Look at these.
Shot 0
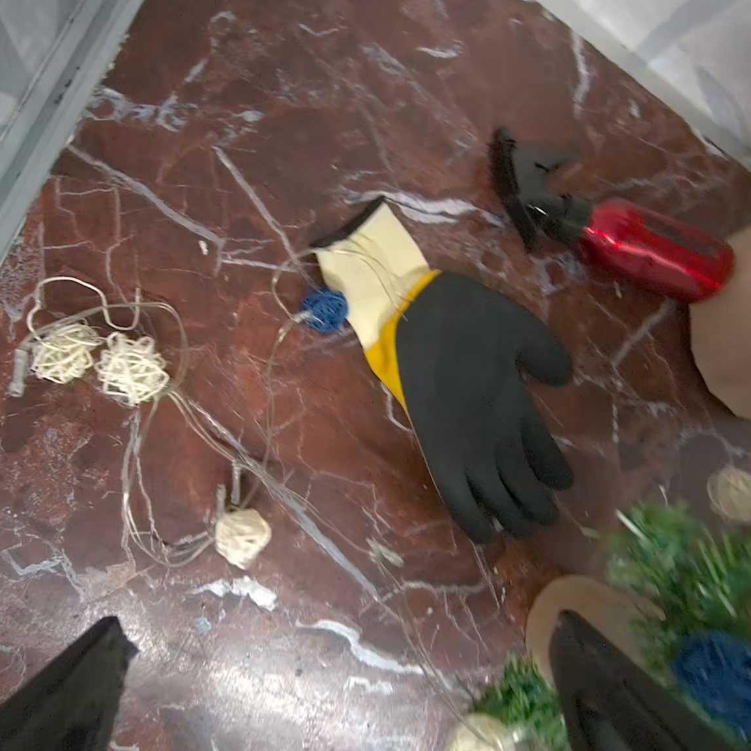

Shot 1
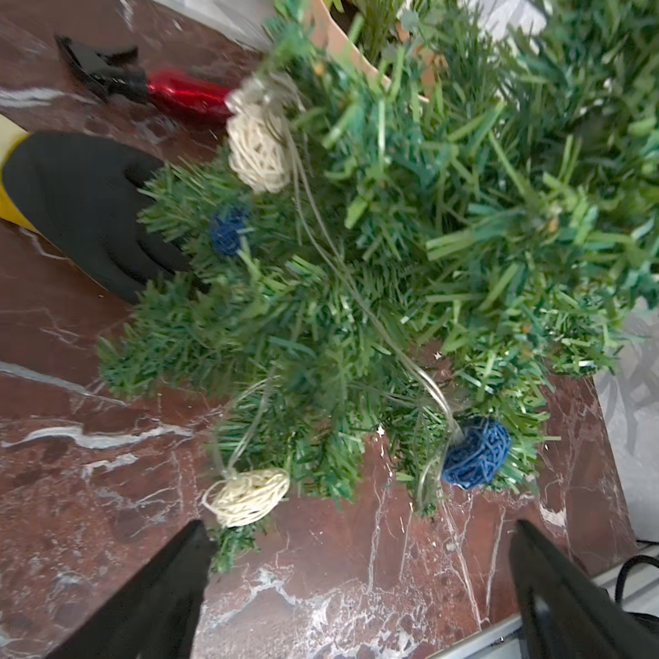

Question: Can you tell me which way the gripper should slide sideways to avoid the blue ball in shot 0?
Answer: left

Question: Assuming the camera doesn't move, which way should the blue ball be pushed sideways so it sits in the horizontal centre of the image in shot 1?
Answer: left

